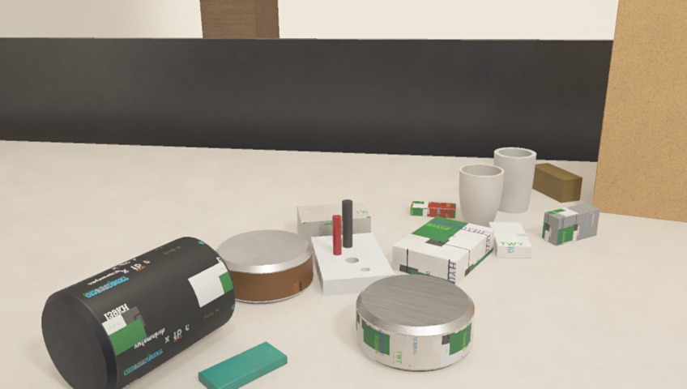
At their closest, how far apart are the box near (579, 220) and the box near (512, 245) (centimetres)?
Roughly 2 centimeters

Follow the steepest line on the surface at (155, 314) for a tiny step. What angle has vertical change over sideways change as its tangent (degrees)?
Roughly 64°

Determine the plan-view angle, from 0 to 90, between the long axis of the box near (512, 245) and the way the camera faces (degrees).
Roughly 5°

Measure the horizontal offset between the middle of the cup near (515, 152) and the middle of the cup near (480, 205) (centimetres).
Roughly 7 centimeters

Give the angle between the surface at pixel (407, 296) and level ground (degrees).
Roughly 0°

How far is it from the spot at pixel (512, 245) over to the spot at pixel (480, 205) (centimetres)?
Roughly 7 centimeters

